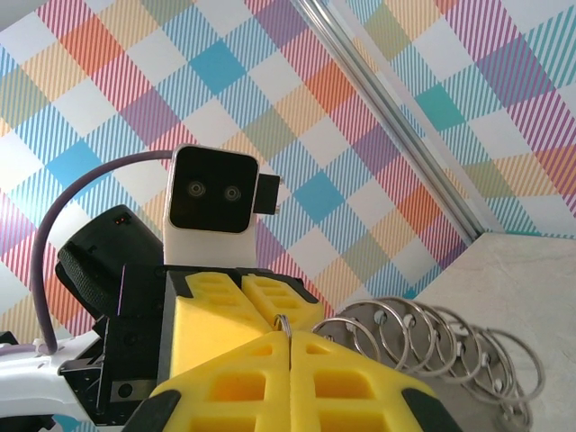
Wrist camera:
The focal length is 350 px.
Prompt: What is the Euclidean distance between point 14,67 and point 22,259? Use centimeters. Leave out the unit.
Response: 37.2

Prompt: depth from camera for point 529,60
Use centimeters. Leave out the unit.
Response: 48.1

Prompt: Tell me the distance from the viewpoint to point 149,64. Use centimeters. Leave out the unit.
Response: 71.9

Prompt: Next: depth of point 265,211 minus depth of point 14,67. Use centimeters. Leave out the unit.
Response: -47.9

